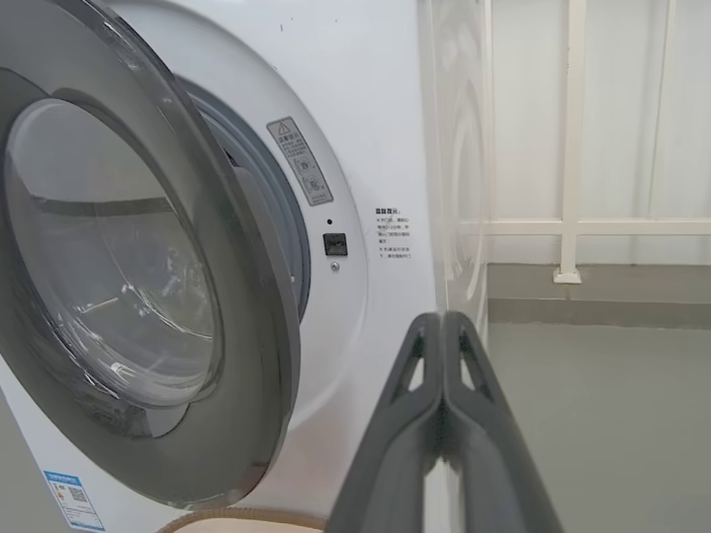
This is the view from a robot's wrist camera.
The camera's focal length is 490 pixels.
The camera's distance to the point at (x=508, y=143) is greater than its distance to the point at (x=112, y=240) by 0.8m.
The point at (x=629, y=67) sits 1.2m from the camera.
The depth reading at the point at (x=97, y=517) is 0.8m.
